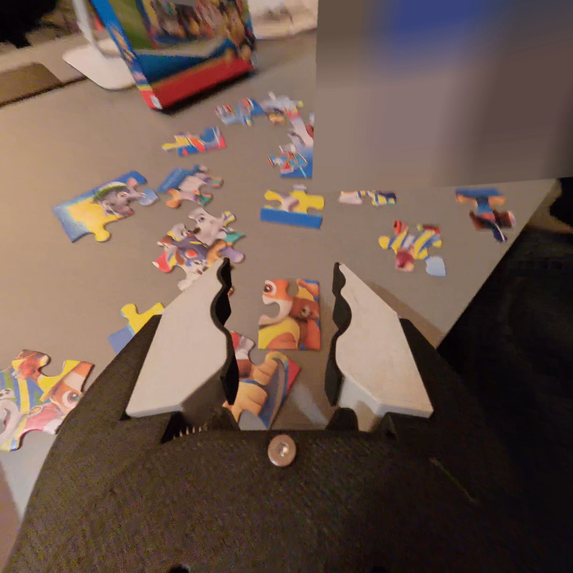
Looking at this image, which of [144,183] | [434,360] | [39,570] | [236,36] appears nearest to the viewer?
[39,570]

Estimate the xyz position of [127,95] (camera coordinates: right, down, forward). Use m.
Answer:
(-0.227, -0.273, 0.345)

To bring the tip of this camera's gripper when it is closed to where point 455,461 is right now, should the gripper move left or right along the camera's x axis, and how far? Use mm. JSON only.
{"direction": "right", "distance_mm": 37}

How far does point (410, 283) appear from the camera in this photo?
20.6cm

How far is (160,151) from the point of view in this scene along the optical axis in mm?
286

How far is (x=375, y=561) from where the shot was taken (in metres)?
0.037

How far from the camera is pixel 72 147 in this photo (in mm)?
287

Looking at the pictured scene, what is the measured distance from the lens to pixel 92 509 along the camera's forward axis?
0.139 ft

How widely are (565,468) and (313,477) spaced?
18.5cm

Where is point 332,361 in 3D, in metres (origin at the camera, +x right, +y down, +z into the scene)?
(0.015, 0.025, 0.080)

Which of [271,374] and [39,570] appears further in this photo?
[271,374]

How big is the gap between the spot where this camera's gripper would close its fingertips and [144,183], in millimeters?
211

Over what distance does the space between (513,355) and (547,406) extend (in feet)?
0.114

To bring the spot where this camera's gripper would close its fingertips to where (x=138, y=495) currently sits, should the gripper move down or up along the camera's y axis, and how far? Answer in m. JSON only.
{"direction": "down", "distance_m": 0.053}

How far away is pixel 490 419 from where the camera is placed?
16.4 centimetres

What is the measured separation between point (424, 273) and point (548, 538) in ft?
0.555

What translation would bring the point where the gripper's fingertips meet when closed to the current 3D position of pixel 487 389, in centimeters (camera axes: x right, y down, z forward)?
(14.4, 8.8, 2.0)

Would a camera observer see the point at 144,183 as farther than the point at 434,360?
Yes

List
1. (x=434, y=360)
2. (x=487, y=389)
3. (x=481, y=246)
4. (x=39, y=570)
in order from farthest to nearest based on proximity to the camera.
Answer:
(x=481, y=246) → (x=487, y=389) → (x=434, y=360) → (x=39, y=570)

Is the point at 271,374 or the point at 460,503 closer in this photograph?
the point at 460,503

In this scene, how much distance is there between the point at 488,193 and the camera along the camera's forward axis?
0.258 metres

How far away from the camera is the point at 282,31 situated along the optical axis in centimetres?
44.4

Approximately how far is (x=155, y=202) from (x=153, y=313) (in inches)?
4.94

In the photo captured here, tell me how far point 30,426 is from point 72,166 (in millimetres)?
264

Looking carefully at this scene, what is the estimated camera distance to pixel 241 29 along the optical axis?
13.15 inches

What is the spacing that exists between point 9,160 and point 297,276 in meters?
0.361

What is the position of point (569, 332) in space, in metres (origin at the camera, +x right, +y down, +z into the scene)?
(0.195, 0.032, 0.166)
